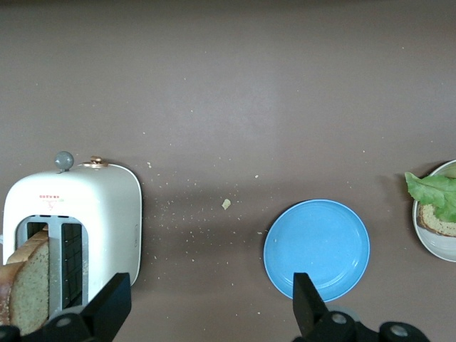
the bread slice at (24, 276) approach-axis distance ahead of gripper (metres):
0.13
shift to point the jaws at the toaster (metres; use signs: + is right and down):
-0.17, -0.01
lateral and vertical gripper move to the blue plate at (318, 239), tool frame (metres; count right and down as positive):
0.18, 0.09
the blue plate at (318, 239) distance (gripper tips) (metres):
0.40
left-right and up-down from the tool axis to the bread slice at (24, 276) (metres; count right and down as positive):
-0.22, 0.06
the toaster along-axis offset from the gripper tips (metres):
0.18
